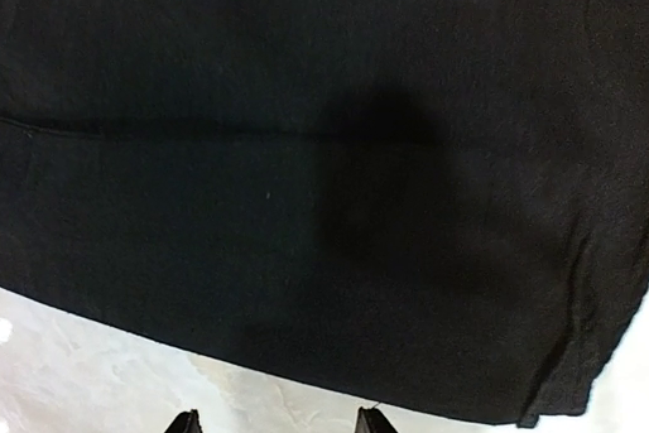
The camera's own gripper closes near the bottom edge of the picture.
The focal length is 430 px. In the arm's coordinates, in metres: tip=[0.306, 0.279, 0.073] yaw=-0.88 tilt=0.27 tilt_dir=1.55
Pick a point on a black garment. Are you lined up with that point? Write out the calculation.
Black garment: pixel (340, 150)
Going straight down, the gripper lands at: (310, 319)
Error right in the image ≈ 0.008 m
Error up in the image ≈ 0.058 m
Image right, in the arm's axes = (cos(yaw), sin(yaw)) = (cos(-0.88), sin(-0.88)) = (0.637, -0.771)
Image up, in the arm's axes = (-sin(yaw), cos(yaw)) = (0.771, 0.637)
Move = error right · image right + error up · image up = 0.008 · (0.637, -0.771) + 0.058 · (0.771, 0.637) = (0.050, 0.031) m
Goal = tip + move = (0.306, 0.279) + (0.050, 0.031) = (0.356, 0.310) m
Length of the move = √(0.050² + 0.031²) = 0.059 m
Lined up (within 0.02 m)? 0.059 ≥ 0.02, so no
